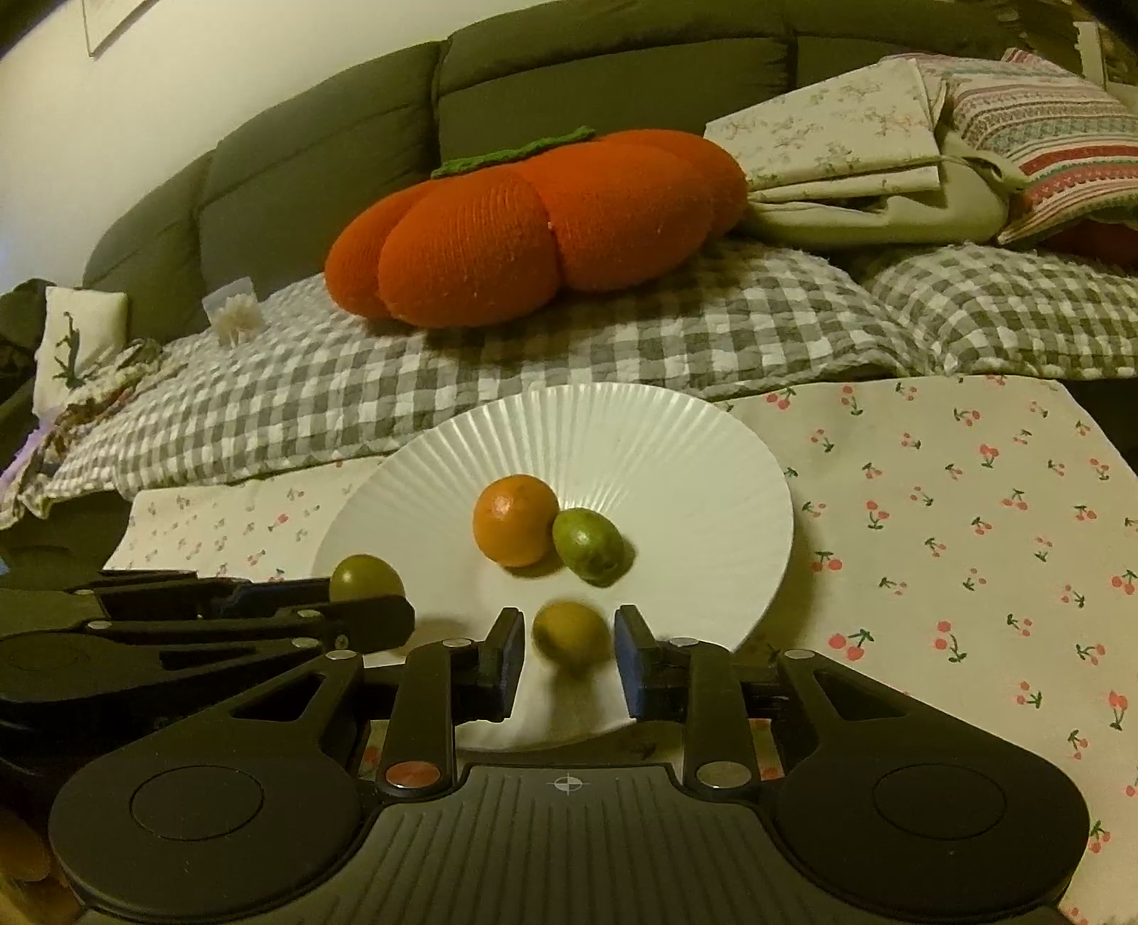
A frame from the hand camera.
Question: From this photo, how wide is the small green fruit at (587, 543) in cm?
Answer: 2.7 centimeters.

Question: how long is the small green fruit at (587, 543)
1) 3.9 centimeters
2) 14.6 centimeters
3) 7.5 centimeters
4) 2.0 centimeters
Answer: 1) 3.9 centimeters

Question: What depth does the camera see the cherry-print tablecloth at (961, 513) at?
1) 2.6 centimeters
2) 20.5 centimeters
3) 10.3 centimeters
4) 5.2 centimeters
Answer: 2) 20.5 centimeters

